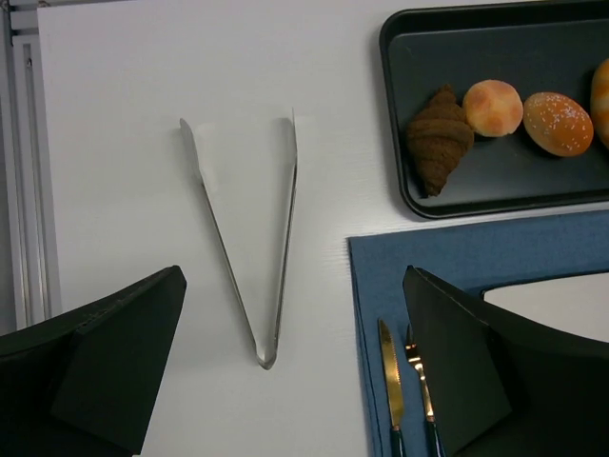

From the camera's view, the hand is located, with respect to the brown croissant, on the left.
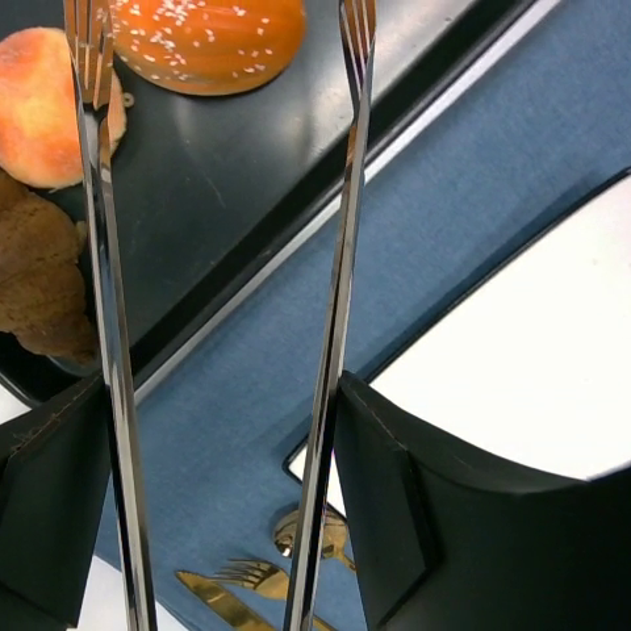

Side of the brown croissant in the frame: left.
